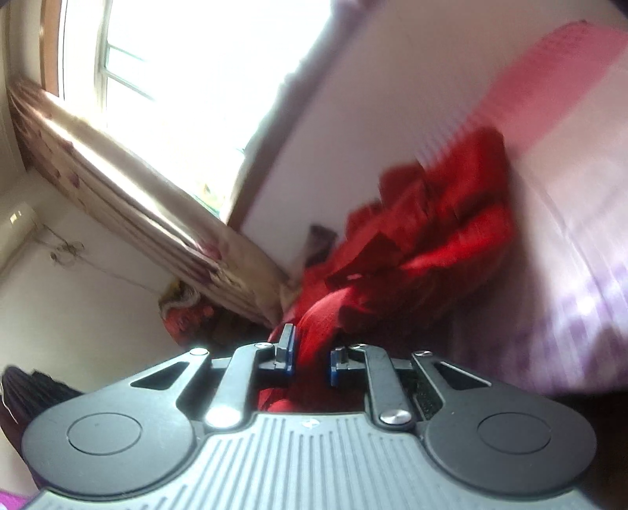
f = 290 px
The camera's distance to the patterned curtain at (130, 196) is greater than its distance to the spot at pixel (391, 110) by 0.44 metres.
The camera's distance to the spot at pixel (278, 270) is greater than its distance to the spot at pixel (402, 153) by 0.59 metres.
The camera's distance to the spot at pixel (201, 205) is greater than its distance to the spot at pixel (523, 162) by 0.88 metres.
